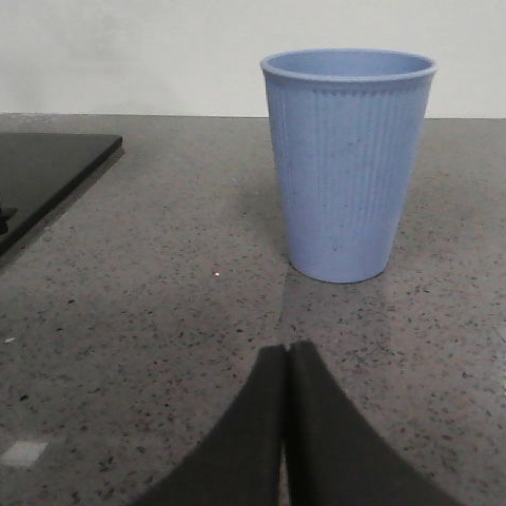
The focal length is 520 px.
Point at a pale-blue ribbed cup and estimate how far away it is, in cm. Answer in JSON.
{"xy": [346, 108], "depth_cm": 21.5}
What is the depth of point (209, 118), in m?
0.553
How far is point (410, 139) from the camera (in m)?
0.234
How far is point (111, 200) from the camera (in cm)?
36.7
